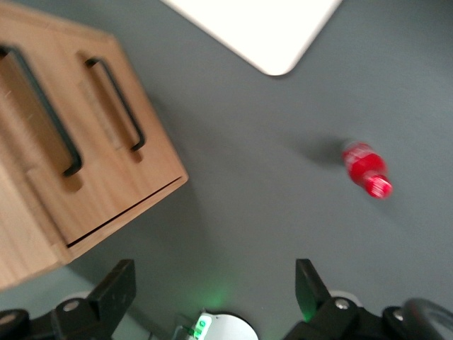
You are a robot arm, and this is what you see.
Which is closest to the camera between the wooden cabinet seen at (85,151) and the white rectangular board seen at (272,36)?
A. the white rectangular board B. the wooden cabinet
B.
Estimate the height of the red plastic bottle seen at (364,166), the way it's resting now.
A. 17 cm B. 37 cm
A.
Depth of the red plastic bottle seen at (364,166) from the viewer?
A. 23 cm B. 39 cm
B.
